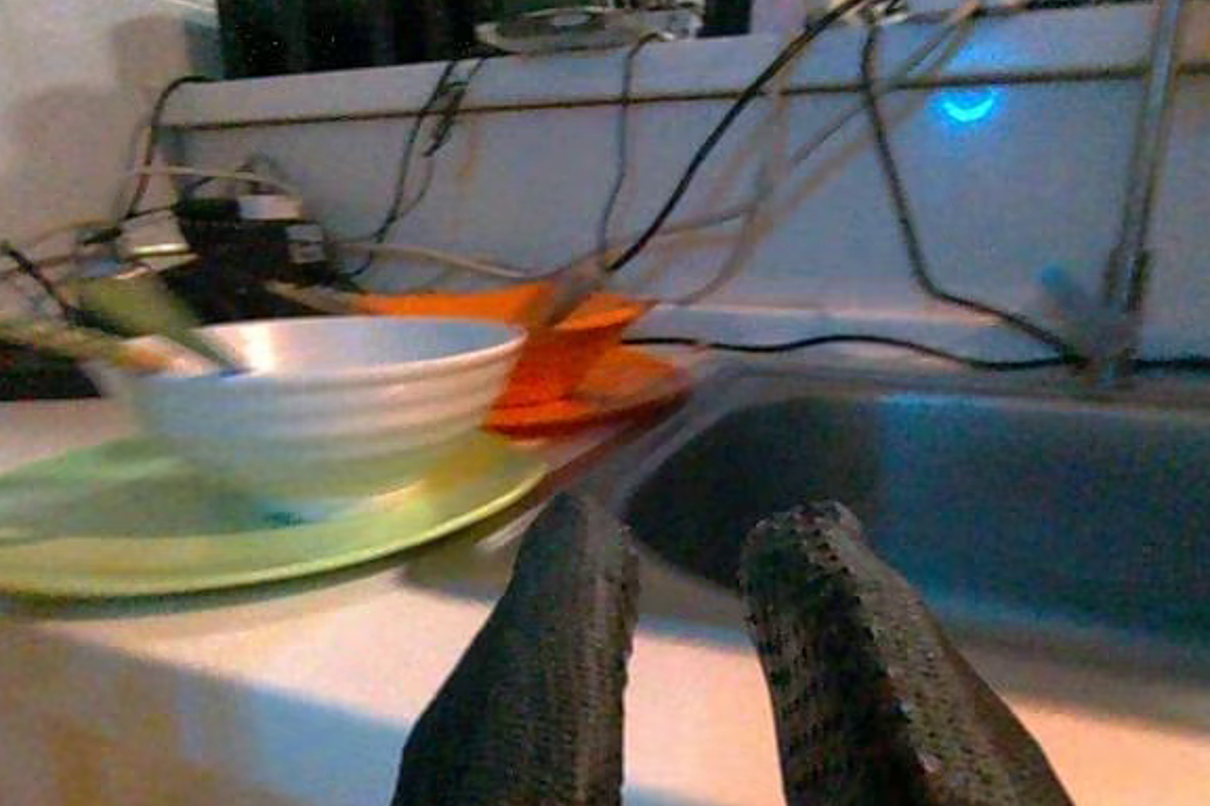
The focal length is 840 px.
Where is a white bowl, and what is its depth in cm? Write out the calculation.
Position in the image: (347, 406)
Edge pixels: (137, 417), (484, 417)
Apparent size = 484 - 137 = 347 px
True size ≈ 11.6 cm
Depth = focal length * true size / apparent size = 840 * 11.6 / 347 = 28.1 cm
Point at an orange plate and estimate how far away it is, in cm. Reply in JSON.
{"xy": [631, 383], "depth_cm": 52.0}
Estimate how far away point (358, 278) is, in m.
0.798
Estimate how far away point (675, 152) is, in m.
0.645
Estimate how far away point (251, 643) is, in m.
0.244
